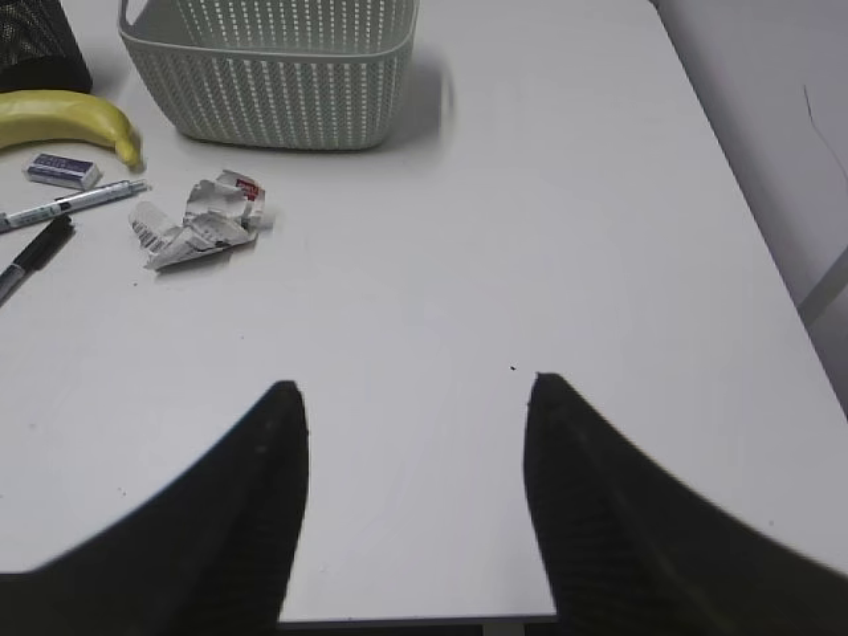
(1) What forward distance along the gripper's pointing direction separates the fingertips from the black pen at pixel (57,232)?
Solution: Ignoring sideways offset, the black pen at pixel (57,232) is ahead of the fingertips along the tool axis by 0.323 m.
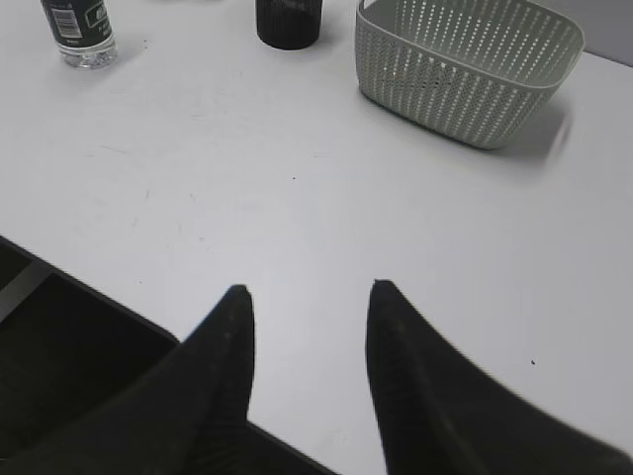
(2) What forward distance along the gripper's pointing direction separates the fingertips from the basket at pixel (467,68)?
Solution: Ignoring sideways offset, the basket at pixel (467,68) is ahead of the fingertips along the tool axis by 0.336 m.
